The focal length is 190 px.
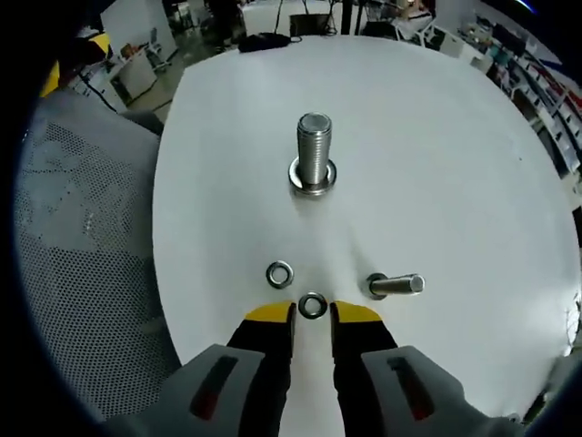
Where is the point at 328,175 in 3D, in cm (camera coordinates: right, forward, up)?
(1.9, 14.1, 3.3)

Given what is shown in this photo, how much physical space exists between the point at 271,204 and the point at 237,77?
243 millimetres

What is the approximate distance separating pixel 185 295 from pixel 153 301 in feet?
0.197

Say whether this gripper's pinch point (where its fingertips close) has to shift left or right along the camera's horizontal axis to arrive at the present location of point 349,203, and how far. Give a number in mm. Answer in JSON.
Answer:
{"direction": "right", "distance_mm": 25}

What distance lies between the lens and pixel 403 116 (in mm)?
190

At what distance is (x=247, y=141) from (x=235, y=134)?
0.072 feet

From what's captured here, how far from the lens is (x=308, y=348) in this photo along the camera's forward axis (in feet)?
0.369

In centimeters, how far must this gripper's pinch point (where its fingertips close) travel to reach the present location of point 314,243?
4.0

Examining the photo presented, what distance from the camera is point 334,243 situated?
139 millimetres

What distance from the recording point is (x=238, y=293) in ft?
0.417

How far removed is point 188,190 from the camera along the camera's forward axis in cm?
15.9

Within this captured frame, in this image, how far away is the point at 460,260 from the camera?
0.128 meters

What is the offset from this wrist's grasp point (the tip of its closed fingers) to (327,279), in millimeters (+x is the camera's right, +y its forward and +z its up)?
(6, 2, 14)

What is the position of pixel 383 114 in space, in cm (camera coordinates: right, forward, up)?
(9.5, 19.0, 12.5)

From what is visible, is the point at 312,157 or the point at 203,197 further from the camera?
the point at 203,197

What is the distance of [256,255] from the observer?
137 mm

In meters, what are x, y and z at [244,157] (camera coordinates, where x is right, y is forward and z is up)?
(-0.056, 0.169, 0.058)

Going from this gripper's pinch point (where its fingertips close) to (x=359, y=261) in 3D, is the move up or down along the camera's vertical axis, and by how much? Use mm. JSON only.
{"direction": "up", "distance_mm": 25}

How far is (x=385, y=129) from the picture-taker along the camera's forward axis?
18.0 centimetres

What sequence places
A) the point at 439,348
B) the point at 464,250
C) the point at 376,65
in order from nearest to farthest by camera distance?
the point at 439,348 → the point at 464,250 → the point at 376,65

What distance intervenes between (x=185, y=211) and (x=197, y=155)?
0.215 feet

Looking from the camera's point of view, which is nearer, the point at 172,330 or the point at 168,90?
the point at 172,330

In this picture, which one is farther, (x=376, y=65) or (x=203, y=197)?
(x=376, y=65)

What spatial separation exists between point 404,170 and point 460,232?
0.271 ft

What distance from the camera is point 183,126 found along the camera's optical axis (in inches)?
7.75

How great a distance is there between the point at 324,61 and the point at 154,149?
0.301 metres

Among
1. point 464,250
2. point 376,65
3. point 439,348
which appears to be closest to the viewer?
point 439,348
